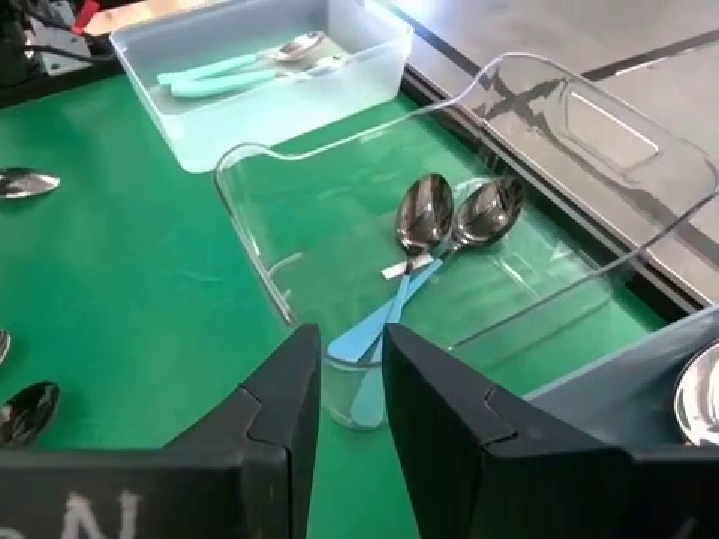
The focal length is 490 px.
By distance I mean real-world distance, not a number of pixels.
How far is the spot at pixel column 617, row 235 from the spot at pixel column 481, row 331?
Around 13.2 centimeters.

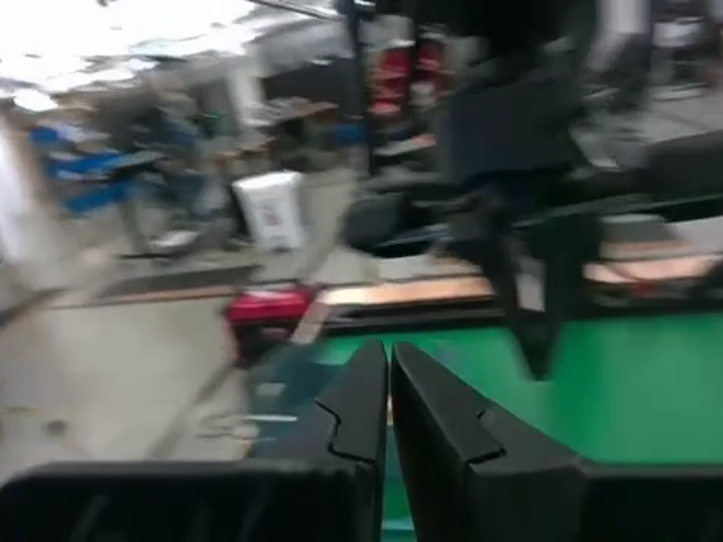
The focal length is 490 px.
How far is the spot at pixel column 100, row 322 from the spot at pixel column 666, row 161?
Around 368.0 centimeters.

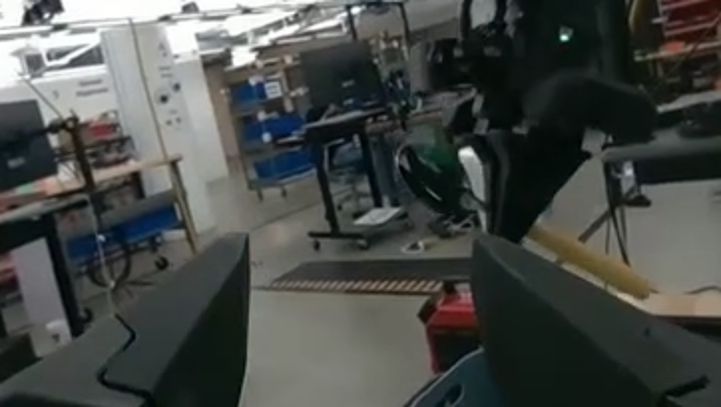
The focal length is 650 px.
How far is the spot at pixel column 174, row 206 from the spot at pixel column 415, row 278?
Around 195.5 centimeters.

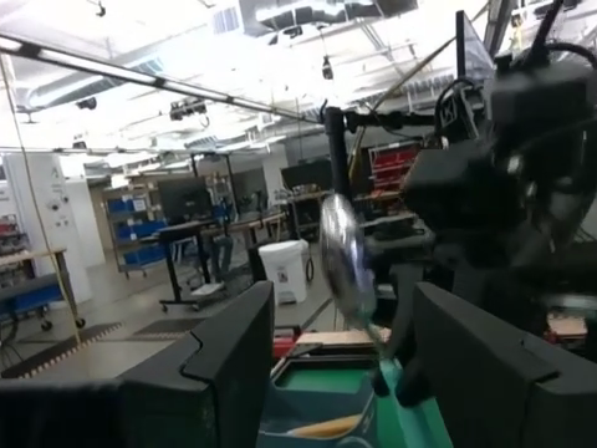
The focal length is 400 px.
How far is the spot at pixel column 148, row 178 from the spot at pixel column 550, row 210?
Around 586.0 centimeters.

